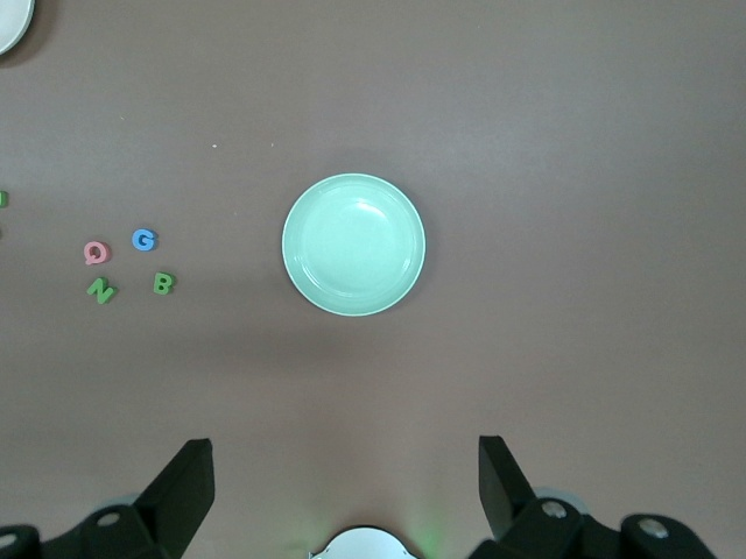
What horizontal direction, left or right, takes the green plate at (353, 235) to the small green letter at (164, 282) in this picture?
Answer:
left
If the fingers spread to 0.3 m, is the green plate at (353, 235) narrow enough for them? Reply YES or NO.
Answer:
YES
